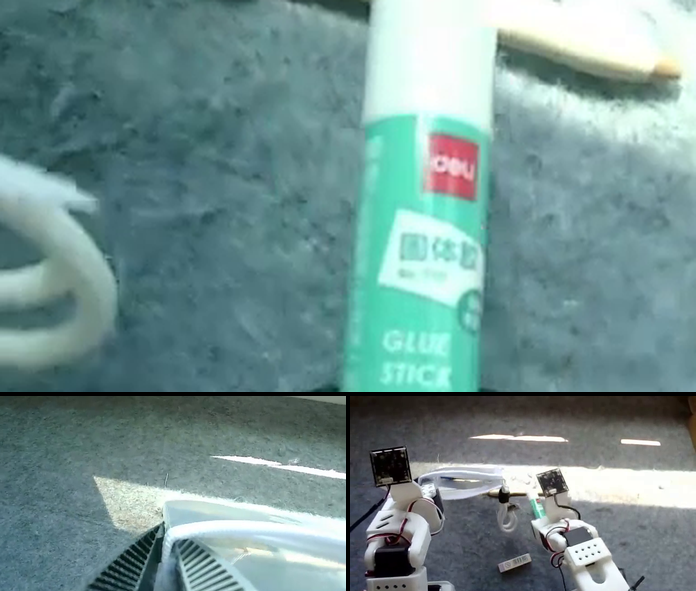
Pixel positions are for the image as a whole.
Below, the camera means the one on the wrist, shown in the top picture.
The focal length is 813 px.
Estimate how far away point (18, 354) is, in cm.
15.8
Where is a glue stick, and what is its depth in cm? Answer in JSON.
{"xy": [419, 314], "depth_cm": 11.9}
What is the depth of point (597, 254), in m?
0.16
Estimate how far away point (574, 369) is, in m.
0.16
